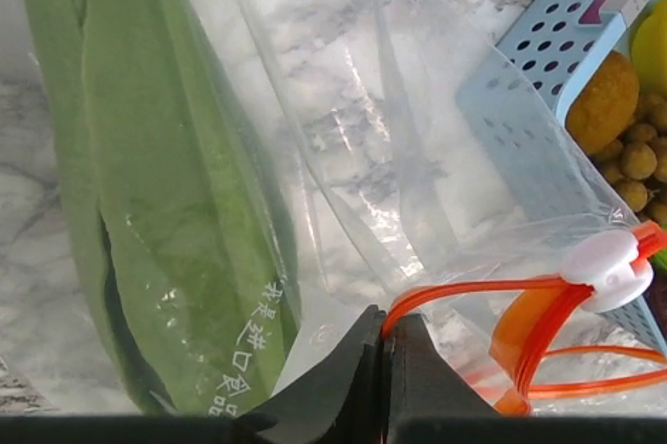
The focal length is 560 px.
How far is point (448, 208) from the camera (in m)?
0.352
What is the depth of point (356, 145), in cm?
29.3
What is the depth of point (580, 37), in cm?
26.9
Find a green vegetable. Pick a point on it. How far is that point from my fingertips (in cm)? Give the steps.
Where the fingertips would meet: pixel (389, 317), depth: about 14.9 cm
Green vegetable: pixel (172, 219), depth: about 21.2 cm
Ahead = object depth - fingertip depth = 21.2 - 14.9 = 6.3 cm
Right of the fingertips: about -8.6 cm
Down from the fingertips: about -2.9 cm
Total distance = sqrt(ahead^2 + right^2 + down^2) = sqrt(6.3^2 + (-8.6)^2 + (-2.9)^2) = 11.0 cm
